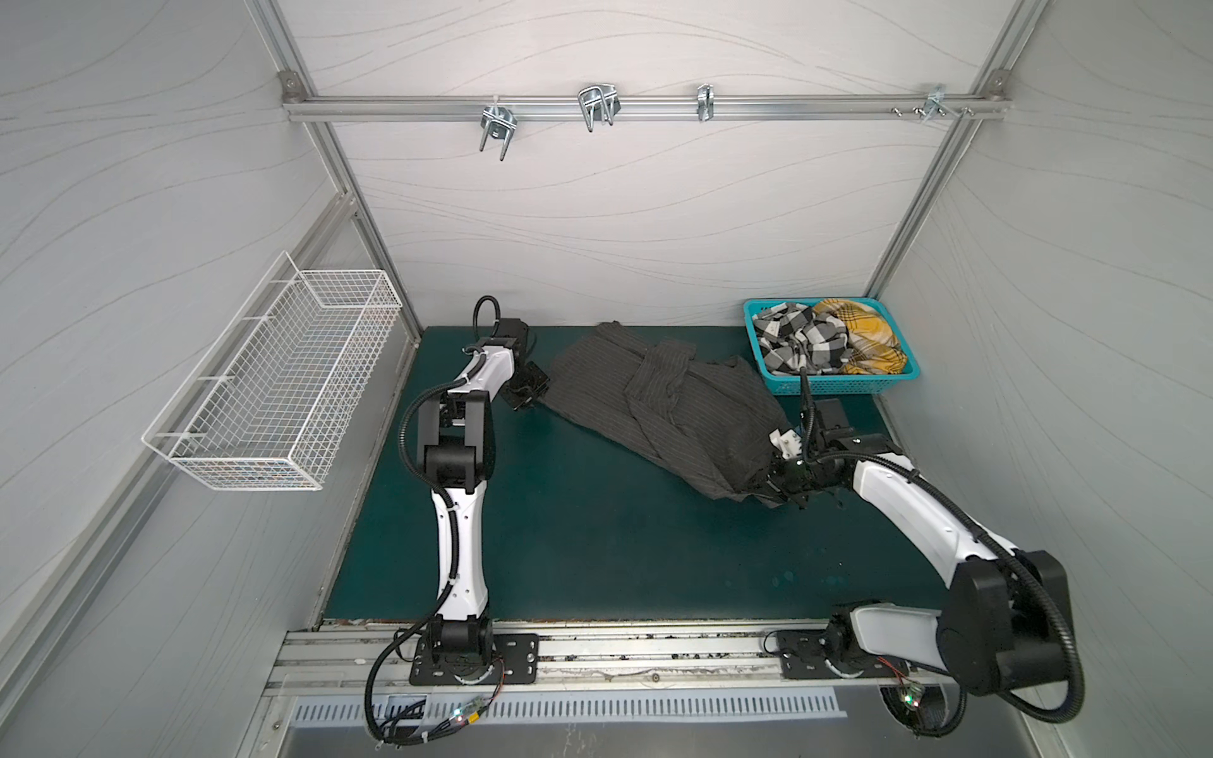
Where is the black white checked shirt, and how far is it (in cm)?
(795, 338), 111.7 cm
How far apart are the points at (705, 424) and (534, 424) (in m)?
0.40
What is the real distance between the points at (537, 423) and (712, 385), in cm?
42.7
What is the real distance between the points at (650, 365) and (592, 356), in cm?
15.4
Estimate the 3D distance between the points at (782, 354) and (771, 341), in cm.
6.9
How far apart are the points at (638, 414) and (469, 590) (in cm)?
52.5
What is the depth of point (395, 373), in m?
1.19
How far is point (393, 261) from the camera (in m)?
1.10
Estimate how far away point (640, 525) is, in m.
0.90
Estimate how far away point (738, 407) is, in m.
1.07
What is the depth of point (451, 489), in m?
0.63
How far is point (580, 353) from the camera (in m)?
1.18
